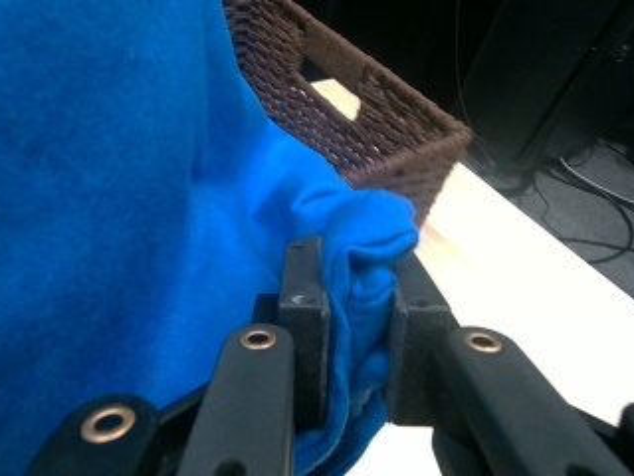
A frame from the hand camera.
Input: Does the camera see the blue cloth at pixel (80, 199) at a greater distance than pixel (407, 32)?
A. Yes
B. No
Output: B
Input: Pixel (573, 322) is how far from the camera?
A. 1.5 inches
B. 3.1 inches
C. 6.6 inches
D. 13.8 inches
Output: D
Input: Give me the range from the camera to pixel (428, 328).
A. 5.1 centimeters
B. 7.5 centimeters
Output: B
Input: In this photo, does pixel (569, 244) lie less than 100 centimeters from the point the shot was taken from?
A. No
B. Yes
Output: A
